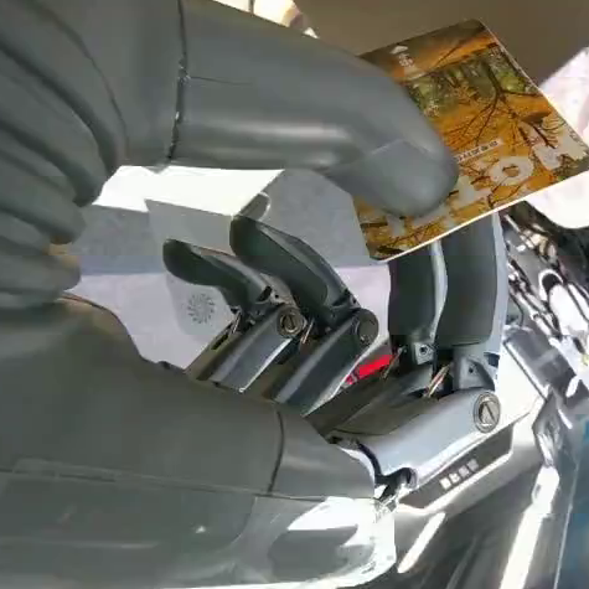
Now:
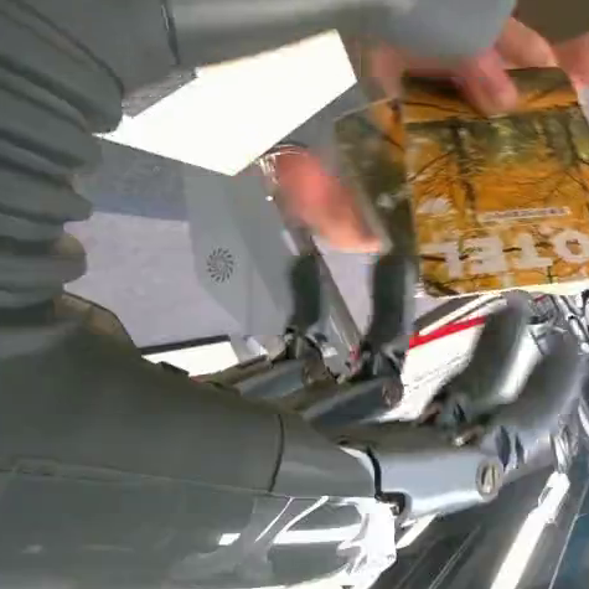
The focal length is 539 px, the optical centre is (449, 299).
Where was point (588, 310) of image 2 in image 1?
[552, 302]
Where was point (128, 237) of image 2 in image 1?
[95, 297]
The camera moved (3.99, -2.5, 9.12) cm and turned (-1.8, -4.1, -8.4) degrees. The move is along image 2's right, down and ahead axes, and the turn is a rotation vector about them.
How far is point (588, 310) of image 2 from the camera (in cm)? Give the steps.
Same point in image 1: (552, 302)
Lens distortion: small
Corrected for the turn = (552, 302) rotated by (1.8, 4.1, 8.4) degrees = (592, 303)
Shift in y = 303 − 310 = -7 px, too small to triangulate
Depth ≈ 191.4 cm
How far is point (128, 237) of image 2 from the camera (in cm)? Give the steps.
Same point in image 1: (95, 297)
Lens distortion: small
Corrected for the turn = (95, 297) rotated by (1.8, 4.1, 8.4) degrees = (152, 234)
Shift in x = 152 − 128 = 24 px
Pixels from centre = 152 − 449 = -297 px
Depth = (focal length × move right − pixels from centre × move ahead) ÷ shift = (539 × 3.99 − (-297) × 9.12) ÷ 24 = (2150.61 − (-2708.64)) ÷ 24 = 4859.25 ÷ 24 = 202.5 cm
